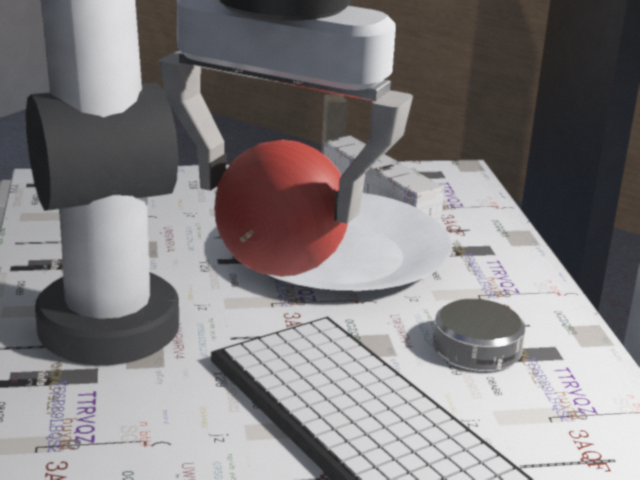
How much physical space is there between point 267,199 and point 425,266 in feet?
2.04

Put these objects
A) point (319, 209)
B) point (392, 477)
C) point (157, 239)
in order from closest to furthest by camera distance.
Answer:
1. point (319, 209)
2. point (392, 477)
3. point (157, 239)

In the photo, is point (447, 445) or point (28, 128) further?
point (28, 128)

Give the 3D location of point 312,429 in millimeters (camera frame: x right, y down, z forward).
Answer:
(-6, 155, 903)

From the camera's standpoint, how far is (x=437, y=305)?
1131mm

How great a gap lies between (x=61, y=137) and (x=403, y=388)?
1.185 ft

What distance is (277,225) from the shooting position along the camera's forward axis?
0.57 m

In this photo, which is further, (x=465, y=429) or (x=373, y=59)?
(x=465, y=429)

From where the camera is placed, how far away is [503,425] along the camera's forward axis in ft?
3.11

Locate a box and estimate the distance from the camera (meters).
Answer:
[388,177], 1.322 meters

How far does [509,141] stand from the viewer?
11.950ft

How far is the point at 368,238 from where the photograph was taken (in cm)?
125.3

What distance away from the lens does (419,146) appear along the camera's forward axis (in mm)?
3844

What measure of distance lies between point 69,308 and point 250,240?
490 millimetres

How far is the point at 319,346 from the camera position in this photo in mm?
1018

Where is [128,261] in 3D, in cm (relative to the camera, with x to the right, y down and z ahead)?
(-17.2, 1.9, 99.6)

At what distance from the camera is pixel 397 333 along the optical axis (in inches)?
42.43

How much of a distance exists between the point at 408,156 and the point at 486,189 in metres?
2.49

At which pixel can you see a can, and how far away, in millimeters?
[478,335], 1013 millimeters
